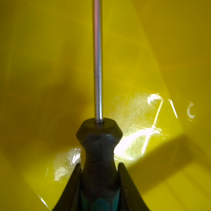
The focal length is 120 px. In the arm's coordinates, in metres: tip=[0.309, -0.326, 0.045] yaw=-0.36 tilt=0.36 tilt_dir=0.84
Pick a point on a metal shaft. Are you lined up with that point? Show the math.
Metal shaft: at (97, 54)
Going straight down, the gripper lands at: (99, 156)
Gap right in the image ≈ -0.004 m
Gap up in the image ≈ 0.080 m
Image right, in the arm's axes = (cos(yaw), sin(yaw)) = (cos(-0.36), sin(-0.36)) = (0.936, -0.352)
Image up, in the arm's axes = (-sin(yaw), cos(yaw)) = (0.352, 0.936)
Move = gap right × image right + gap up × image up = -0.004 × (0.936, -0.352) + 0.080 × (0.352, 0.936) = (0.024, 0.076) m
New position = tip + move = (0.309, -0.326) + (0.024, 0.076) = (0.333, -0.250) m
Distance to move = √(0.024² + 0.076²) = 0.080 m
Lined up (within 0.02 m)? 0.080 ≥ 0.02, so no
